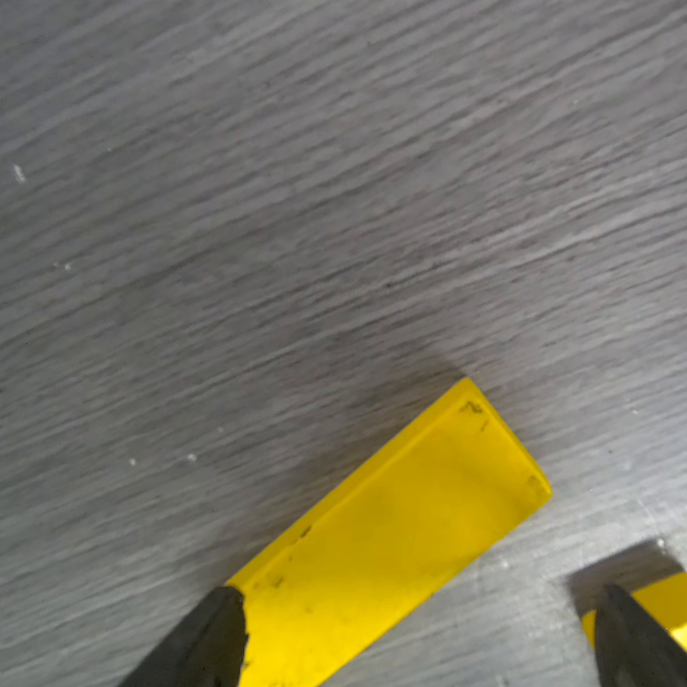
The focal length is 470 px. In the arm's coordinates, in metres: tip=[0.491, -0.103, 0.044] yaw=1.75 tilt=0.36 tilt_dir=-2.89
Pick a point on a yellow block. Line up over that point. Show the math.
Yellow block: at (379, 557)
Going straight down, the gripper lands at: (408, 589)
Error right in the picture ≈ -0.007 m
Error up in the picture ≈ 0.007 m
Picture right, in the arm's axes = (cos(yaw), sin(yaw)) = (cos(1.75), sin(1.75)) = (-0.178, 0.984)
Picture up, in the arm's axes = (-sin(yaw), cos(yaw)) = (-0.984, -0.178)
Move = error right × picture right + error up × picture up = -0.007 × (-0.178, 0.984) + 0.007 × (-0.984, -0.178) = (-0.006, -0.008) m
Target = tip + move = (0.491, -0.103) + (-0.006, -0.008) = (0.485, -0.111) m
Distance to move = √((-0.006)² + (-0.008)²) = 0.010 m
Already lined up (within 0.02 m)? 0.010 < 0.02, so yes
